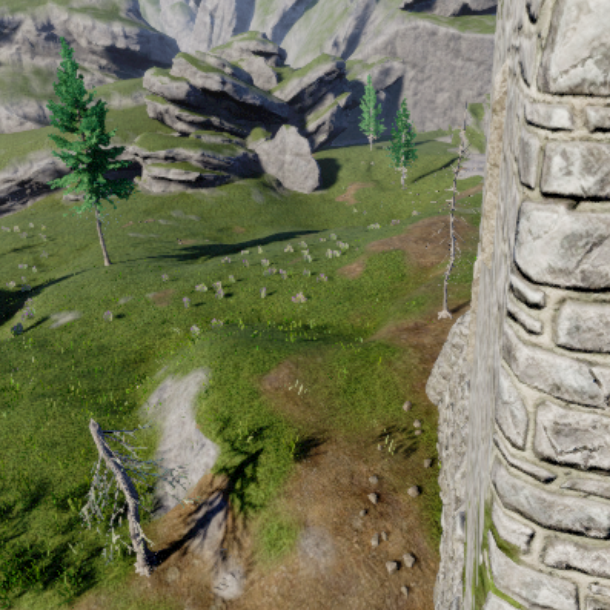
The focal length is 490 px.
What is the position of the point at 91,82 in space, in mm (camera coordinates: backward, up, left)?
(-74039, 35195, 33606)

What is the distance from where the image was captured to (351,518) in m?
12.9

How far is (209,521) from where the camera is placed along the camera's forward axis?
13836 mm

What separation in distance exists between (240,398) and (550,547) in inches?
514

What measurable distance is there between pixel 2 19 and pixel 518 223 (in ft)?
294

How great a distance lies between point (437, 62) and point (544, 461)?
82390 mm

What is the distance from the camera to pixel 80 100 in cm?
3137

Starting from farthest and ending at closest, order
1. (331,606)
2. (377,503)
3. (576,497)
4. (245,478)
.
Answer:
(245,478), (377,503), (331,606), (576,497)

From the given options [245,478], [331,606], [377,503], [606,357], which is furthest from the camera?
[245,478]

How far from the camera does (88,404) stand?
2008cm

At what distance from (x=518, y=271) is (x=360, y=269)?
981 inches

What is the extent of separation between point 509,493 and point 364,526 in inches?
363

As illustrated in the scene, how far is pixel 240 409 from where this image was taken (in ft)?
53.2

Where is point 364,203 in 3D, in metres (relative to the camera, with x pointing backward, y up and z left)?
(-59.17, 12.64, -7.37)

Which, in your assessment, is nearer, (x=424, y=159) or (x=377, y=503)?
(x=377, y=503)

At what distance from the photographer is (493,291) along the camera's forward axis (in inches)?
216

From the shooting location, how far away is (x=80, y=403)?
20.2 m

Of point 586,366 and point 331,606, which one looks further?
point 331,606

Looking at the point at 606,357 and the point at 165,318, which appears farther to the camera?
the point at 165,318

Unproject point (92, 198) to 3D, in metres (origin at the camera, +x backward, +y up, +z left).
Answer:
(-34.74, 7.72, 15.19)

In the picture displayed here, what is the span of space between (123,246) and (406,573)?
121 feet

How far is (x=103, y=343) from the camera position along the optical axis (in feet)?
81.4

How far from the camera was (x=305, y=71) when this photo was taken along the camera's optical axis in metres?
67.3
